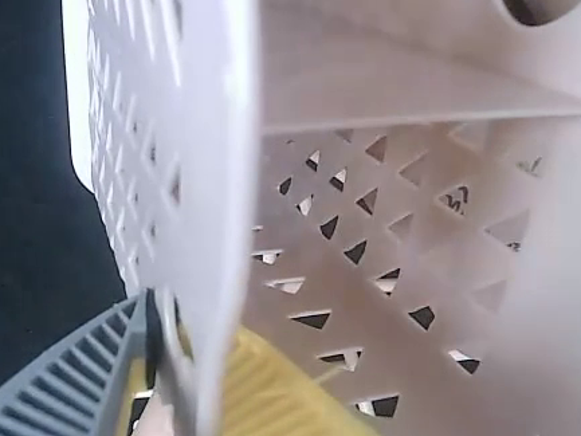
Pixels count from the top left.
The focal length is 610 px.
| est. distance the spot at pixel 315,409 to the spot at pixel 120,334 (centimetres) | 4.4 |
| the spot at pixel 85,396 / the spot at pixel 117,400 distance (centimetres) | 0.8 |
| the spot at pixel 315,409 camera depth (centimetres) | 9.8 |
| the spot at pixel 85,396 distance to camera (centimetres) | 9.9 |
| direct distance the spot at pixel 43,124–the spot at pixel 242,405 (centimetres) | 21.6 |
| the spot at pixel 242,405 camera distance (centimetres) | 9.7 |
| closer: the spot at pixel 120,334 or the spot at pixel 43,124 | spot at pixel 120,334 |
